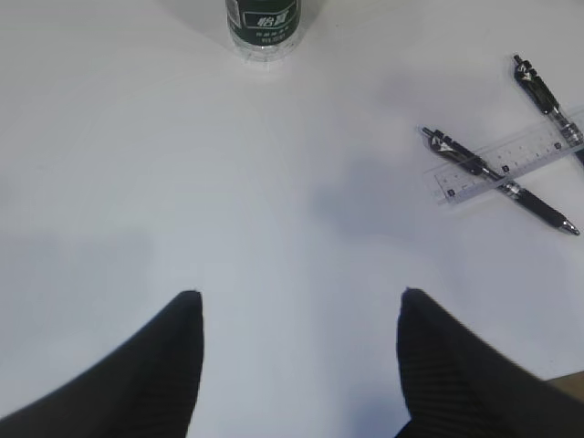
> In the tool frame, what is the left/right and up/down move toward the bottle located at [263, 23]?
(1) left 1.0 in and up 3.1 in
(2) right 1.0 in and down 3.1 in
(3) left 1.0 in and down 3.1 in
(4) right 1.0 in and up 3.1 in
1
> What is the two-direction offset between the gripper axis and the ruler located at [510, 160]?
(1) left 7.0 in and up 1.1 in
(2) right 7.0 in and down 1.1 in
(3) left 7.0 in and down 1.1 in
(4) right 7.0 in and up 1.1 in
2
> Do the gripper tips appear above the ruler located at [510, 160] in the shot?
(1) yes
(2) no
2
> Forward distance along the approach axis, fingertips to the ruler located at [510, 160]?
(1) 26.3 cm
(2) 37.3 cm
1
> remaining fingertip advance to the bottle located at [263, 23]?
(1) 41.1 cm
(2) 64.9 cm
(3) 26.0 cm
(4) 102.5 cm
3
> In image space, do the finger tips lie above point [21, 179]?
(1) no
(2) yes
1
